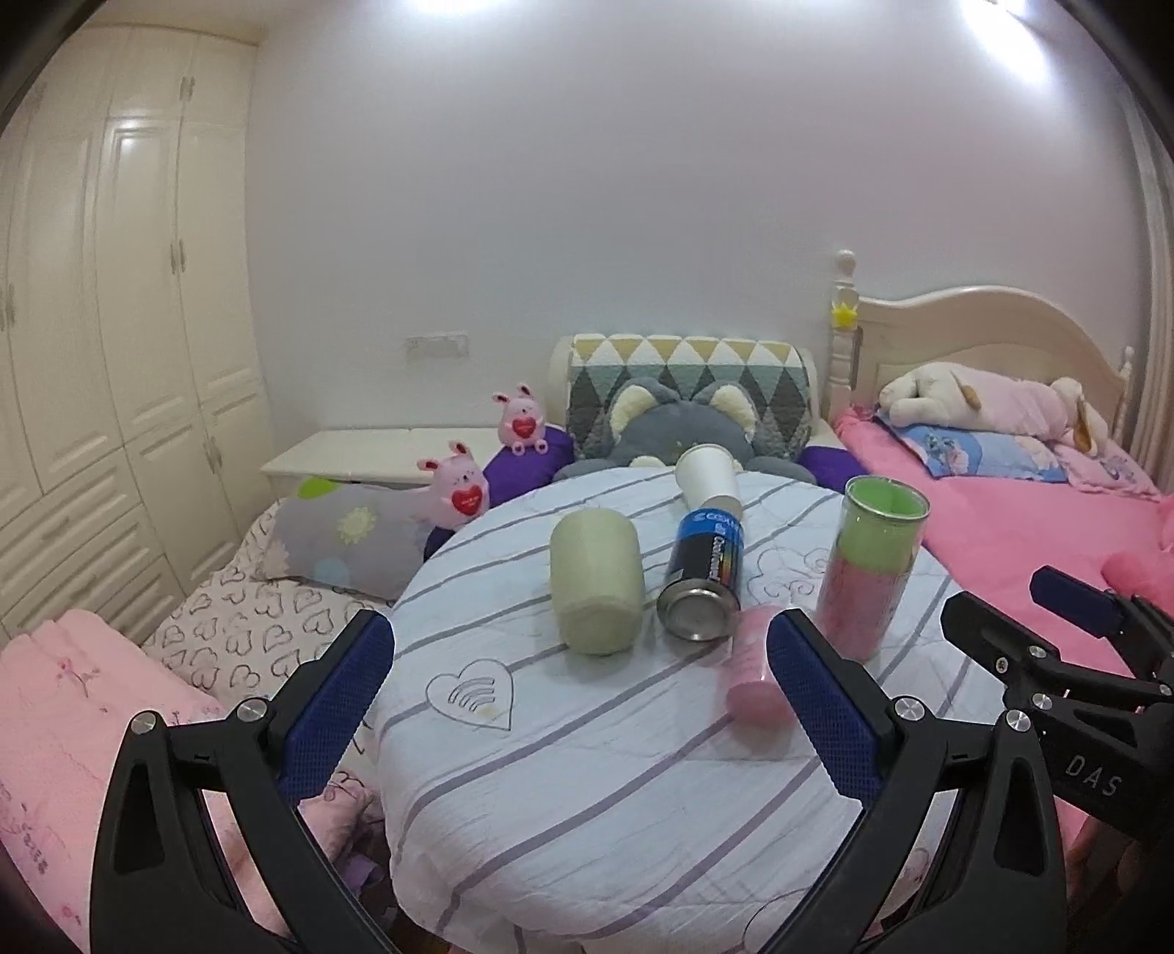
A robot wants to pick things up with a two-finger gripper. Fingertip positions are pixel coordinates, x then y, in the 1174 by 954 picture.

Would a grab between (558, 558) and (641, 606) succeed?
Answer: No

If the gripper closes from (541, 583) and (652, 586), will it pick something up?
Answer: Yes

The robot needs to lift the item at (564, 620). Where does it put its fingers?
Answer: [[539, 583], [654, 578]]

